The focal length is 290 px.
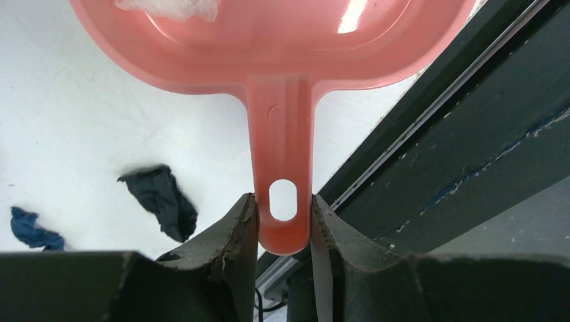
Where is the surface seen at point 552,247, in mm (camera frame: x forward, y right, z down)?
(311, 284, 89)

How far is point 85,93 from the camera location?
20.3cm

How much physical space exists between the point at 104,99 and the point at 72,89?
2.1 cm

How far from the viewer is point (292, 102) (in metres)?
0.114

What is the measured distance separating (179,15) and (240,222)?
9.3 centimetres

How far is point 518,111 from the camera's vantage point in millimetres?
193

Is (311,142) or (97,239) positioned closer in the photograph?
(311,142)

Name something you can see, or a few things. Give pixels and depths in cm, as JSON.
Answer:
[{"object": "handle", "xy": [282, 134], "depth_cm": 11.9}]

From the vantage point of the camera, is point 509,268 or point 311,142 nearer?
point 509,268

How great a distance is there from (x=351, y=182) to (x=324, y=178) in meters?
0.027

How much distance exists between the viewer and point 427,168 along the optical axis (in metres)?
0.238

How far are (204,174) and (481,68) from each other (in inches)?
8.68

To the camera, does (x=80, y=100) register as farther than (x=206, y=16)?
Yes

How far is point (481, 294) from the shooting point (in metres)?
0.031

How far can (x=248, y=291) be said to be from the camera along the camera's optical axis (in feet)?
0.316

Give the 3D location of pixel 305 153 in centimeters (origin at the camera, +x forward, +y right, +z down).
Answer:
(12.2, 0.7, -0.4)

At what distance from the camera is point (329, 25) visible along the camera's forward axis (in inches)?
4.96

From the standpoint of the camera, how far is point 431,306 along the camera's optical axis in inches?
1.21
